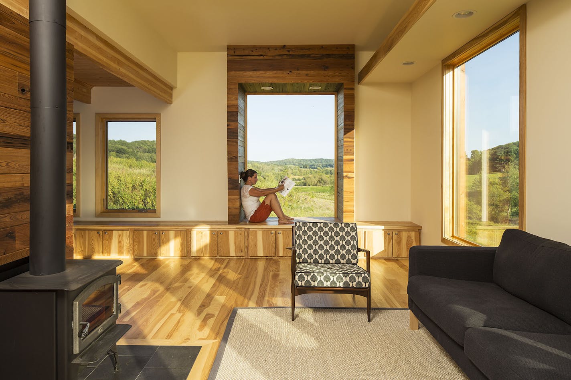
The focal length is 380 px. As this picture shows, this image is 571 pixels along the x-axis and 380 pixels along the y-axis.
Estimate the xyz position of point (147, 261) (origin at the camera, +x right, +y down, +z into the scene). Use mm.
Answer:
(-2017, 1051, 5574)

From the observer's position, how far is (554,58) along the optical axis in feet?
9.49

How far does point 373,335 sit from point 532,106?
90.1 inches

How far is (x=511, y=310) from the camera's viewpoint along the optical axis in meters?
2.32

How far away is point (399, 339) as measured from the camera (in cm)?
296

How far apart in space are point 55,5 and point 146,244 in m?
4.10

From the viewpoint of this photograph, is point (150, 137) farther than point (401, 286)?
Yes

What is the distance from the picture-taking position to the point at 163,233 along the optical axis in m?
5.75

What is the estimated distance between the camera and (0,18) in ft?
8.36

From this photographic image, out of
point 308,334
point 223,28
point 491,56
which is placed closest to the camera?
point 308,334

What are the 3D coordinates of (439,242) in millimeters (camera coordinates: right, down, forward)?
(2051, 695, 5078)

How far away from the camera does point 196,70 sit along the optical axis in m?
6.21

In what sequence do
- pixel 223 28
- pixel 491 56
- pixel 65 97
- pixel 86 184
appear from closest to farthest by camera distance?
pixel 65 97
pixel 491 56
pixel 223 28
pixel 86 184

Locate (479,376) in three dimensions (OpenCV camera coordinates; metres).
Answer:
(1.03, 0.99, 2.02)

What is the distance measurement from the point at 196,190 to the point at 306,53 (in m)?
2.81

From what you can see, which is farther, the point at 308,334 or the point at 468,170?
the point at 468,170

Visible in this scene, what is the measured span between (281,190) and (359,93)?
2.03 metres

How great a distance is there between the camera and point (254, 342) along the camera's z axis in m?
2.90

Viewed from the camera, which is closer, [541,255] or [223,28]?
[541,255]

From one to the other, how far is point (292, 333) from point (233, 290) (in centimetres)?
130

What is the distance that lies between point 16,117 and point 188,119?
3613 millimetres

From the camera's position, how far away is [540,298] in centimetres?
238

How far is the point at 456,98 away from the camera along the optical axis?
15.4 ft
